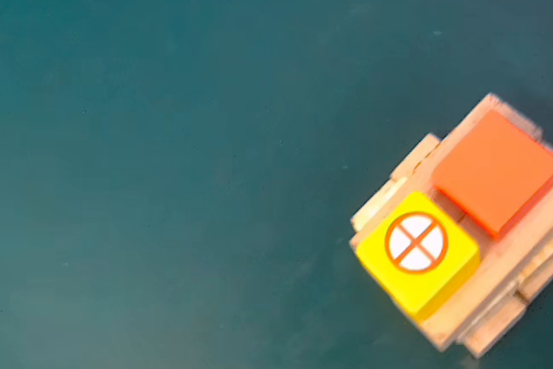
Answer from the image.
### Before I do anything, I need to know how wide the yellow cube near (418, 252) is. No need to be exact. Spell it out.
three centimetres

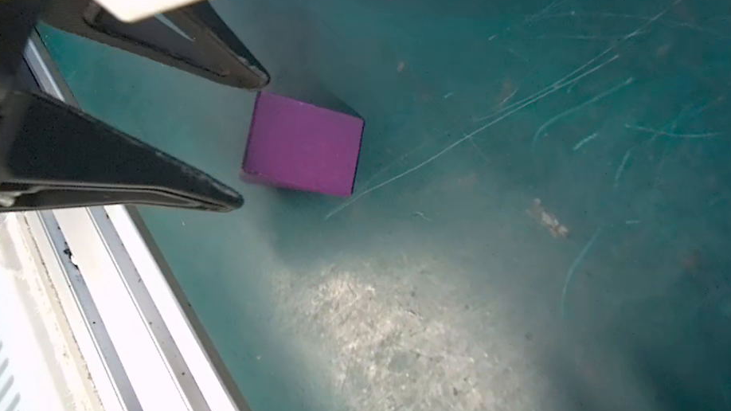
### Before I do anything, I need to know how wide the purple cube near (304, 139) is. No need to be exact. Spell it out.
four centimetres

